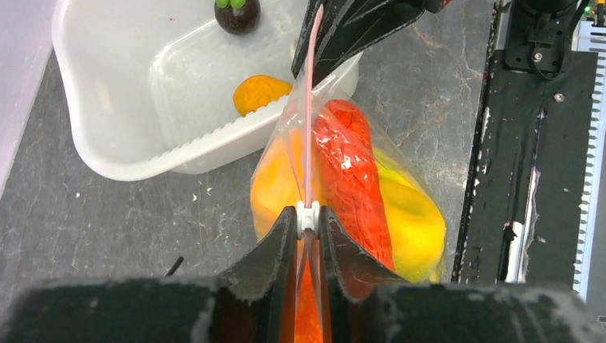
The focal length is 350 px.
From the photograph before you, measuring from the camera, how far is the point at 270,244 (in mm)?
98

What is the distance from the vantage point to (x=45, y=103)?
1.940 ft

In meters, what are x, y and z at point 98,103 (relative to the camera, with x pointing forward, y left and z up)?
(0.420, 0.247, 0.083)

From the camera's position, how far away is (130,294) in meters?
0.033

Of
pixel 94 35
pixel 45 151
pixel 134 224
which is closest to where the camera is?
pixel 94 35

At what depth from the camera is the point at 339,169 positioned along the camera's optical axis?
0.189 m

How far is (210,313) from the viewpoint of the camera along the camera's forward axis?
3.2 cm

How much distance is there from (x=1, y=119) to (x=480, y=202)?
74.6 centimetres

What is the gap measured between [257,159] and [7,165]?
45.0cm

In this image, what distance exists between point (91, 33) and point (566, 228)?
61.3 cm

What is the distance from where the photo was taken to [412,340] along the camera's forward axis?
0.098ft

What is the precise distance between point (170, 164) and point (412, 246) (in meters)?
0.241

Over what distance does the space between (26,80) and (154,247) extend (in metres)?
0.394

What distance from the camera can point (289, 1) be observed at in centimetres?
50.6

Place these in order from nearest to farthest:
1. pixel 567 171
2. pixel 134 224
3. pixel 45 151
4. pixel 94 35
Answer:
pixel 567 171, pixel 94 35, pixel 134 224, pixel 45 151

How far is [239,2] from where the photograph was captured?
0.457 meters

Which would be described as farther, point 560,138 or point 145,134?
point 145,134

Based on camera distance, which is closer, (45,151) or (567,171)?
(567,171)

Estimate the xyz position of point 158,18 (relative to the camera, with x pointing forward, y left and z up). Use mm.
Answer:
(496, 208, 220)

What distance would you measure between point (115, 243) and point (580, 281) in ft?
1.943

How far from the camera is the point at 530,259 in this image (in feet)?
1.218

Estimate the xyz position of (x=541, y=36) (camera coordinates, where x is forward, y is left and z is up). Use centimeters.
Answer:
(39.6, -28.4, 16.1)

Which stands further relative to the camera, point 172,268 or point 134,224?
point 134,224
